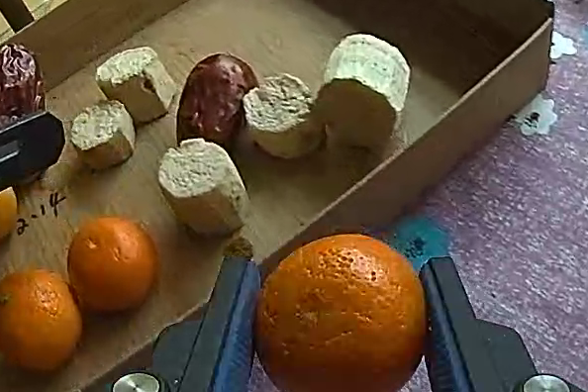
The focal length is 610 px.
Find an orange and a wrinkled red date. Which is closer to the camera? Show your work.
Orange: at (339, 323), depth ≈ 10.1 cm
Wrinkled red date: at (212, 90), depth ≈ 23.7 cm
Comparison: 10.1 < 23.7
Answer: orange
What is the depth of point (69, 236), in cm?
23.4
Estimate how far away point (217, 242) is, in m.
0.219
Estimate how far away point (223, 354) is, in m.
0.087
